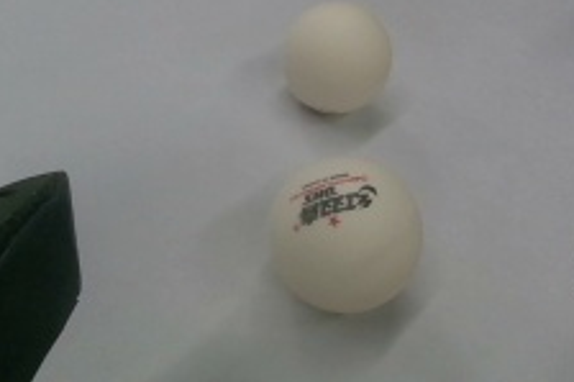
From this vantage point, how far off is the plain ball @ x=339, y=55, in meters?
Close to 0.19 meters.
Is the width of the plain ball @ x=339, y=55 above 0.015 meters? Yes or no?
Yes.
